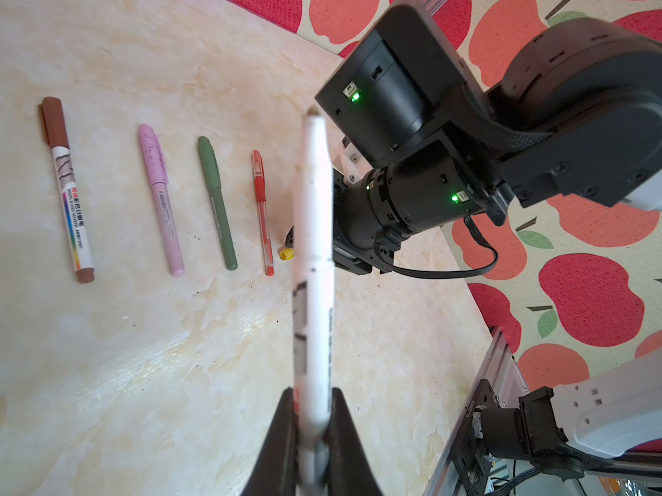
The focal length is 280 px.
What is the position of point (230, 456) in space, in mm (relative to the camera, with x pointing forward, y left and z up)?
(215, 79, -152)

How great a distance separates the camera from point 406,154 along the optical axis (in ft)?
0.549

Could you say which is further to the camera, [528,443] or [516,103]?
[528,443]

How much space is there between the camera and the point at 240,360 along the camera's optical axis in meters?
0.245

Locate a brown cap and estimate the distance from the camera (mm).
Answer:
[55, 124], 197 mm

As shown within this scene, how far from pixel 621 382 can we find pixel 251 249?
40.8 centimetres

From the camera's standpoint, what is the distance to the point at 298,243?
0.063 metres

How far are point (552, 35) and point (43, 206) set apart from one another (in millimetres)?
323

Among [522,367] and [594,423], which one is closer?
[594,423]

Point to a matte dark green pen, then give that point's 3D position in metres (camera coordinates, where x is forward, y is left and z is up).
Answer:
[216, 202], at (0.273, 0.117, 0.043)

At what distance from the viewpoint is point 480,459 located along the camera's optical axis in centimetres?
43.0

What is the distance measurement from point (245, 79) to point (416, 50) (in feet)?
1.080

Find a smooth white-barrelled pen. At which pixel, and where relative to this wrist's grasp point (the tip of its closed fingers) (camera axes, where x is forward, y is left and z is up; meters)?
[312,257], offset (-0.032, -0.004, 0.047)

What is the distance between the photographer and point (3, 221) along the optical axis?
166 mm

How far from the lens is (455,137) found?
16.3 centimetres

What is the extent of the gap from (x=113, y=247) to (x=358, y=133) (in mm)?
201

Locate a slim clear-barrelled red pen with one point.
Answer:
(262, 206)

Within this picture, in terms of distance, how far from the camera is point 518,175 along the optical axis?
5.71 inches

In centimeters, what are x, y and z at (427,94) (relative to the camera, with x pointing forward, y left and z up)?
(15.0, -5.1, 7.6)

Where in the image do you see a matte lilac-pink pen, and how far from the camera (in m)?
[159, 202], 0.232 m

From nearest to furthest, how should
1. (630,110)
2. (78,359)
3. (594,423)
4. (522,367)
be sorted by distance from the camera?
(630,110)
(78,359)
(594,423)
(522,367)

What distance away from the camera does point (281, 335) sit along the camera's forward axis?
284 mm
